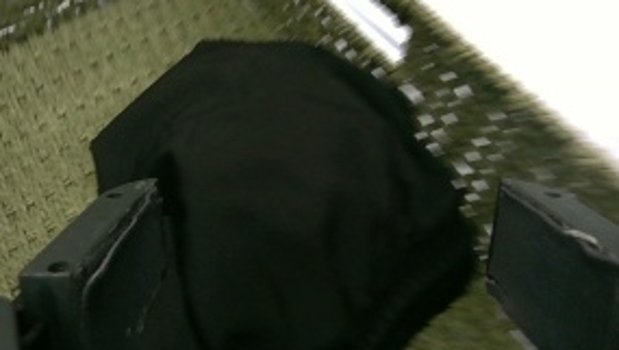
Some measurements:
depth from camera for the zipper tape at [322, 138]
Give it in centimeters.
no zipper tape visible
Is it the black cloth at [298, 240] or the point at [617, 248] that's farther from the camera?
the black cloth at [298, 240]
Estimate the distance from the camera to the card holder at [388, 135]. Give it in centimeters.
no card holder in view
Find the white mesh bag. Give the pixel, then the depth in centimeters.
white mesh bag not visible
